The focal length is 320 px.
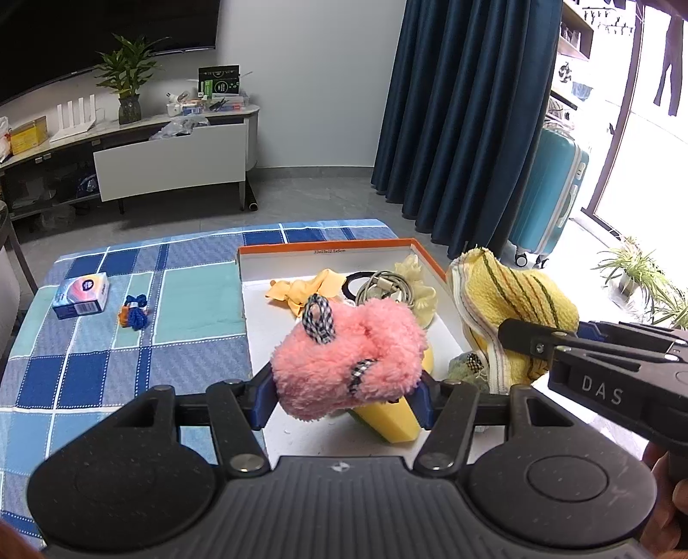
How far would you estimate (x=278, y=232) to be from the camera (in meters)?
0.481

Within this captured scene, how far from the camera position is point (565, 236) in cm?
178.3

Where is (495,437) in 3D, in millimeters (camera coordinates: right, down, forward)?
(137, 130, 247)

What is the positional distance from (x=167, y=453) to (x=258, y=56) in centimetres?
166.8

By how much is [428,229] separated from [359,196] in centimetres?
44.6

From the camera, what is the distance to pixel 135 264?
15.15 inches

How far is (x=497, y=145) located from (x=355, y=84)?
0.898m

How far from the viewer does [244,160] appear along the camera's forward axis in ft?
3.625

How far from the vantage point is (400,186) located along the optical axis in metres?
1.532

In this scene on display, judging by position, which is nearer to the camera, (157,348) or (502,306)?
(502,306)

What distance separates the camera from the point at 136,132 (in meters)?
0.938

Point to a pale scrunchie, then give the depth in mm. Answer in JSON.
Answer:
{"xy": [419, 285], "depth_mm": 359}

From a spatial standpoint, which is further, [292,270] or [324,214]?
[324,214]

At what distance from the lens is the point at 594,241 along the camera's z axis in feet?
6.181

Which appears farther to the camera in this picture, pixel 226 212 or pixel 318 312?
pixel 226 212

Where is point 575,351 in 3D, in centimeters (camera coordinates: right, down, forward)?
(9.3, 2.3, 10.3)

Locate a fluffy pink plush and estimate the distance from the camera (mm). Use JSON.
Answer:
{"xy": [348, 359], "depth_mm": 114}

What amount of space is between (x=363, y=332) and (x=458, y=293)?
96 millimetres

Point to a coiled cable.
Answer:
(381, 285)

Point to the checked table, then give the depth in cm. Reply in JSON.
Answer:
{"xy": [108, 344], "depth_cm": 27.4}

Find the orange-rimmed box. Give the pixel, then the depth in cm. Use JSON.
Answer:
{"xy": [430, 264], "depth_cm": 38.8}

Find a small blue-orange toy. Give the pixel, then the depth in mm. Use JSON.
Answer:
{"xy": [134, 310], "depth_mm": 294}

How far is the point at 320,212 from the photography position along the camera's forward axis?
1.434m
